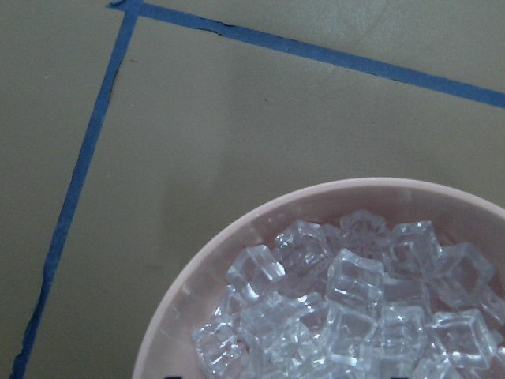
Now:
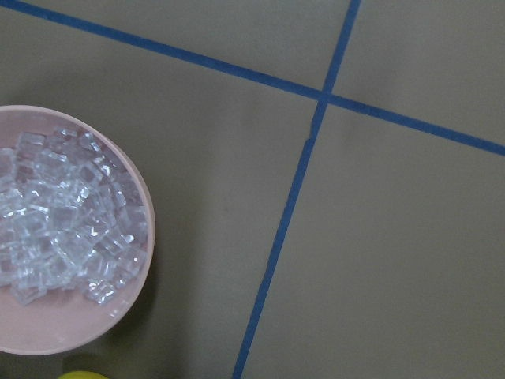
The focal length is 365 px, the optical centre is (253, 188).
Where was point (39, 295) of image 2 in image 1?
out of view
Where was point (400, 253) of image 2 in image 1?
out of view
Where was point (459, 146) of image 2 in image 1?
out of view
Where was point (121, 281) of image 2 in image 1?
out of view
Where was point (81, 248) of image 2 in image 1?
out of view
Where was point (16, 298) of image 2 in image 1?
out of view
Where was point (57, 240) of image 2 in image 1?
out of view
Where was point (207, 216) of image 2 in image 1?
out of view
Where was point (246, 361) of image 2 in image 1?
out of view
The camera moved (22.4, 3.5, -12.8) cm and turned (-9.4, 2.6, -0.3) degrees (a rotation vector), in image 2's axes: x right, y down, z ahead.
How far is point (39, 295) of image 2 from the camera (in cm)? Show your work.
Same point in image 1: out of view, so can't triangulate
Depth by eye: about 33.9 cm
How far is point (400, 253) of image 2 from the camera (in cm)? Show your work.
Same point in image 1: out of view, so can't triangulate
Depth by eye: about 38.8 cm
